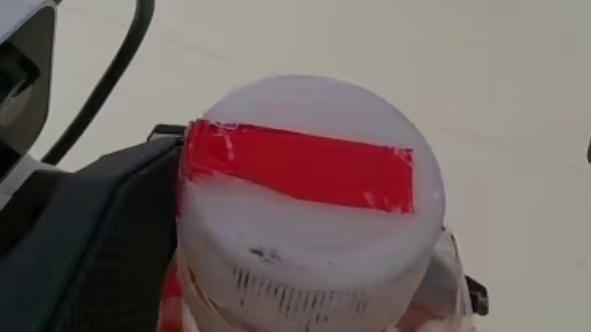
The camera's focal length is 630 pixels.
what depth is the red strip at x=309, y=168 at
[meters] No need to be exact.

Measured from the camera, the red strip at x=309, y=168 is 0.09 m away.

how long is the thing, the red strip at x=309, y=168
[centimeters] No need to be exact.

Measured end to end, the red strip at x=309, y=168 is approximately 3 cm.

